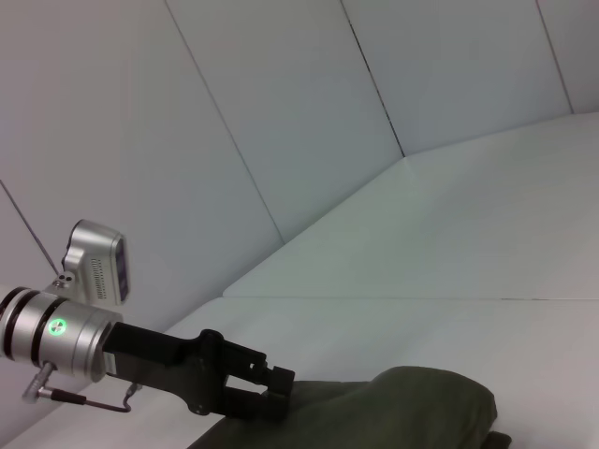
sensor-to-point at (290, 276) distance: 90.0 centimetres.
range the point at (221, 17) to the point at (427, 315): 75.5 centimetres.
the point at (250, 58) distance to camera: 111.8 centimetres.
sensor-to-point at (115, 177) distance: 92.8 centimetres.
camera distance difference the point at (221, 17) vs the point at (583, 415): 71.4 centimetres.
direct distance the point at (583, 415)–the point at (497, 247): 30.9 centimetres.
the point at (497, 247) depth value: 65.8 centimetres.
